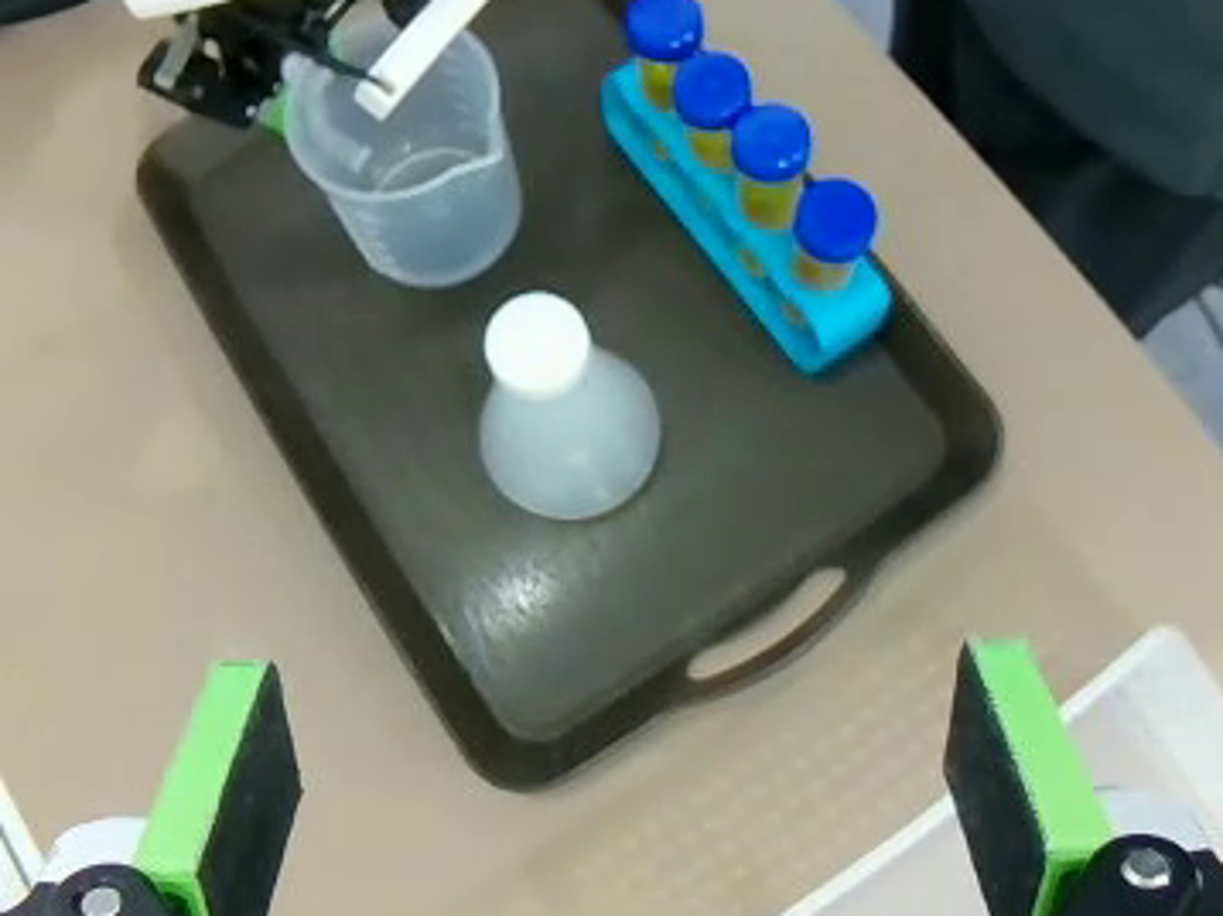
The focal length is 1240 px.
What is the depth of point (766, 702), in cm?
54.1
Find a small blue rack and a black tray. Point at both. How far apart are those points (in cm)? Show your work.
Small blue rack: at (818, 329), depth ≈ 54.4 cm
Black tray: at (551, 637), depth ≈ 55.5 cm
Difference in the image plane ≈ 18.4 cm
Depth difference = 55.5 - 54.4 = 1.1 cm
Straight-line distance = sqrt(difference in the image plane^2 + depth difference^2) = sqrt(18.4^2 + 1.1^2) = 18.4 cm
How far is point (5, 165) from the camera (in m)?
0.668
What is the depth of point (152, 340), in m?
0.623
